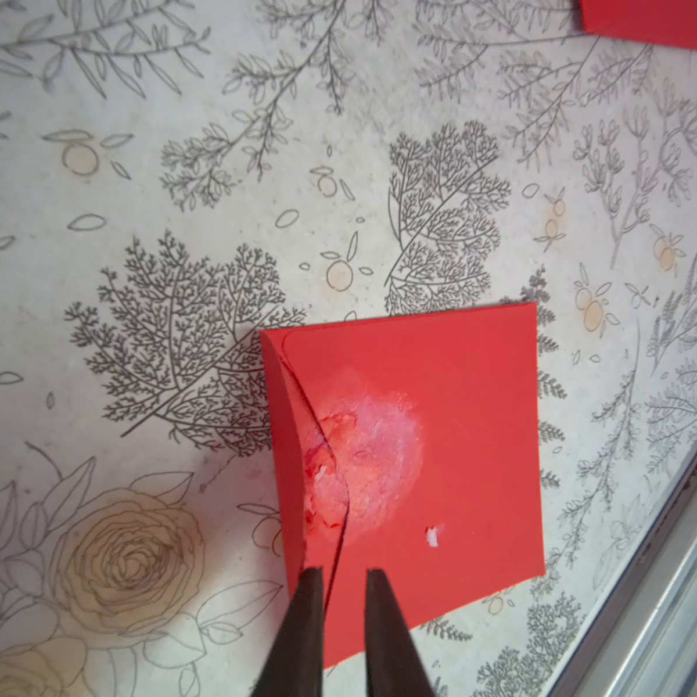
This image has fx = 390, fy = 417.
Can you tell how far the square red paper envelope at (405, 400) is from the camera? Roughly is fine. About 13 centimetres.
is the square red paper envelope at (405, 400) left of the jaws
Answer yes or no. No.
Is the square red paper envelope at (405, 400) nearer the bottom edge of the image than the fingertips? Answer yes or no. No.
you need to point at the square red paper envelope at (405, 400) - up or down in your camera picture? Up, in its own frame.
